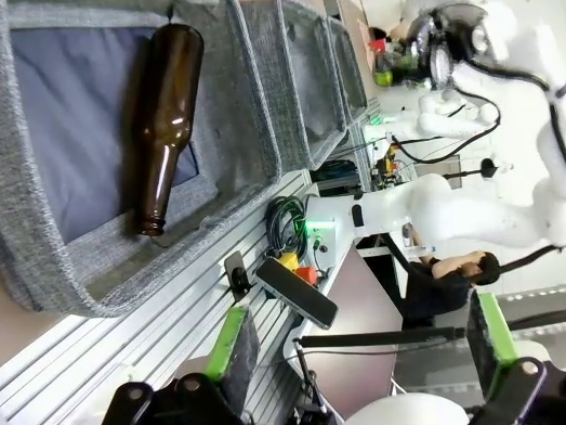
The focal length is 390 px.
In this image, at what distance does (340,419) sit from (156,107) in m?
0.774

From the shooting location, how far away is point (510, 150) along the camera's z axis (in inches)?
122.07

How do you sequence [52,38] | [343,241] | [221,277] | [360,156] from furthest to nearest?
1. [360,156]
2. [343,241]
3. [221,277]
4. [52,38]

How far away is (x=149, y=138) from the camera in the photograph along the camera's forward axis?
1.020 ft

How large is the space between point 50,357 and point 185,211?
22.6 cm

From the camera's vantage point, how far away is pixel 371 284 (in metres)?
1.269

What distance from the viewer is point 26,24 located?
0.217 meters

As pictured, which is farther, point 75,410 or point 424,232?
point 424,232

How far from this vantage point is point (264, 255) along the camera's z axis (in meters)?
0.838

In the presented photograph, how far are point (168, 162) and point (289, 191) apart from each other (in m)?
0.685

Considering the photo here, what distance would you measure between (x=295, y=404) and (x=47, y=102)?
0.814 meters

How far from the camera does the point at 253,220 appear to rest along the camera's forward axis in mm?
816

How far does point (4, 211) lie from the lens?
168 mm

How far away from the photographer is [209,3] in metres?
0.364

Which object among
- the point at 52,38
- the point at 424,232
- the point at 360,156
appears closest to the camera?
the point at 52,38

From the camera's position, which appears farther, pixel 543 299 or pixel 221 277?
pixel 543 299

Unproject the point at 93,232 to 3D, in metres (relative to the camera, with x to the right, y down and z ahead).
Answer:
(-0.144, 0.016, 0.275)

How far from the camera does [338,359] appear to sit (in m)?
0.880

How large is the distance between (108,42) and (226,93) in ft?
0.480

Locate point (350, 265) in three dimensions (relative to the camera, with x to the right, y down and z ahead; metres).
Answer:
(0.207, 0.163, 1.197)

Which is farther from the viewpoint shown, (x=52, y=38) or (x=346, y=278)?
(x=346, y=278)

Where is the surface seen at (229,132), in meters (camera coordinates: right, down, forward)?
(-0.059, -0.088, 0.425)

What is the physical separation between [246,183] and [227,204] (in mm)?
69
